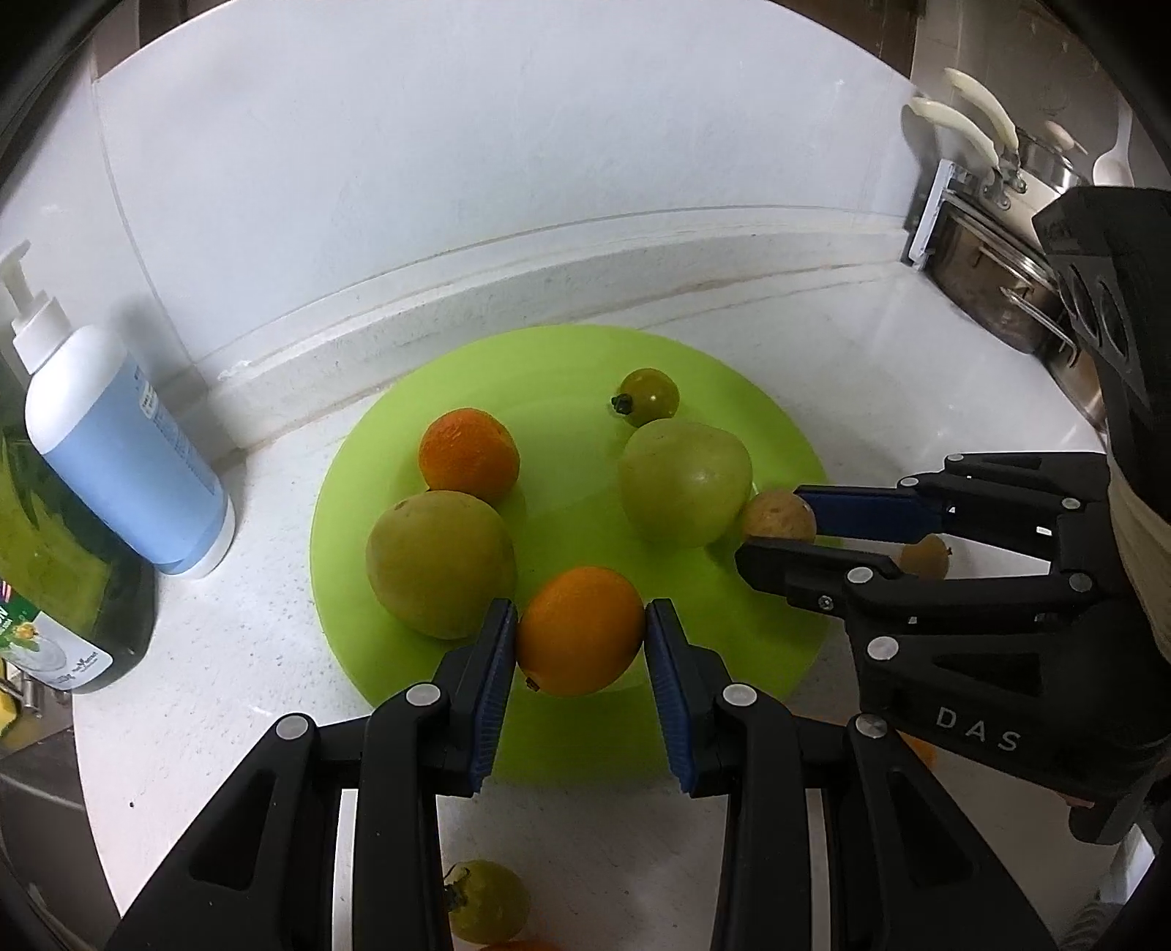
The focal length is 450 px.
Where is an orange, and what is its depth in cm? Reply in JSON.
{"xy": [580, 631], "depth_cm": 10.5}
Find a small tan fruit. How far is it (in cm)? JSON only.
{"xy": [926, 557], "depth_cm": 15.5}
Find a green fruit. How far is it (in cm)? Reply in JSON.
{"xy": [440, 564], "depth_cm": 12.6}
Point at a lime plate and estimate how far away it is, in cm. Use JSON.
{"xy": [369, 647], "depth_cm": 13.8}
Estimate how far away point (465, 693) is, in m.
0.078
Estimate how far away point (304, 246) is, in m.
0.169
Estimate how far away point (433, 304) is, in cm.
22.4
